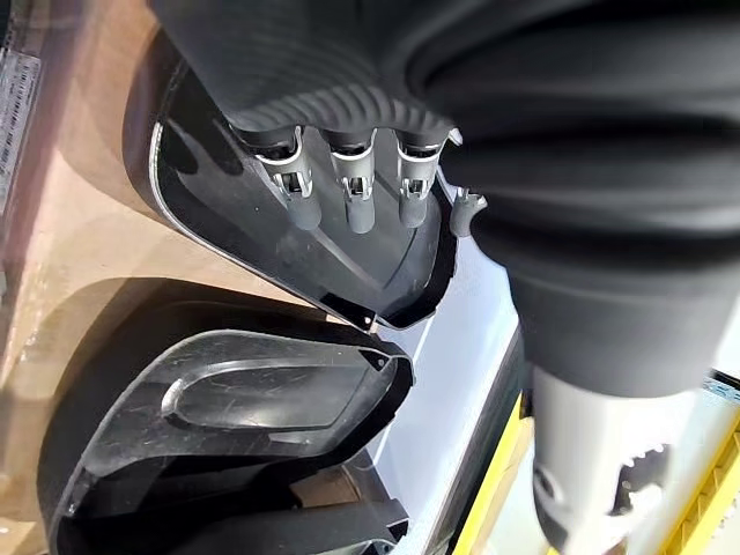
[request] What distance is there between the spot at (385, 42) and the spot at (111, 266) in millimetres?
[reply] 187 mm.
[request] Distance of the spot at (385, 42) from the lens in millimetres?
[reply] 56 mm.
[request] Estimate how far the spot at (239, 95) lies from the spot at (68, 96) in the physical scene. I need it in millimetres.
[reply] 113 mm.
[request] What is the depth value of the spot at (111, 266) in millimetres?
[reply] 182 mm.
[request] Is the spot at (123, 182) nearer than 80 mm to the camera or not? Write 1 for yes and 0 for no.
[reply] 0
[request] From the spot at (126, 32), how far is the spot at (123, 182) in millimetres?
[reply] 61 mm.
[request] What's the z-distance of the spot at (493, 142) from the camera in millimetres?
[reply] 57 mm.
